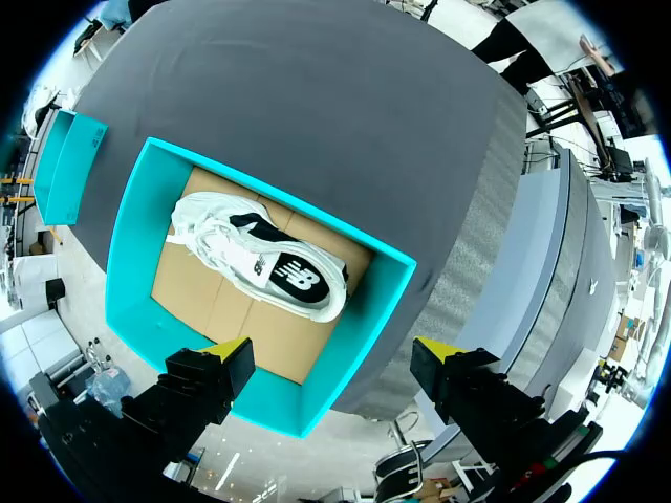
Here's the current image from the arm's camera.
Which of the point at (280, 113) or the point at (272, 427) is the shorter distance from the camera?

The point at (272, 427)

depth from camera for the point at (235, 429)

124.2 centimetres

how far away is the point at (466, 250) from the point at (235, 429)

194.6 centimetres

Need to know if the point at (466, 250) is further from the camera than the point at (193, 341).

Yes

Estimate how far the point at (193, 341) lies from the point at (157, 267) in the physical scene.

15.8 centimetres

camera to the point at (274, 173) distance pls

33.2 centimetres

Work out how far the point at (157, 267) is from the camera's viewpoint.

32.9 centimetres

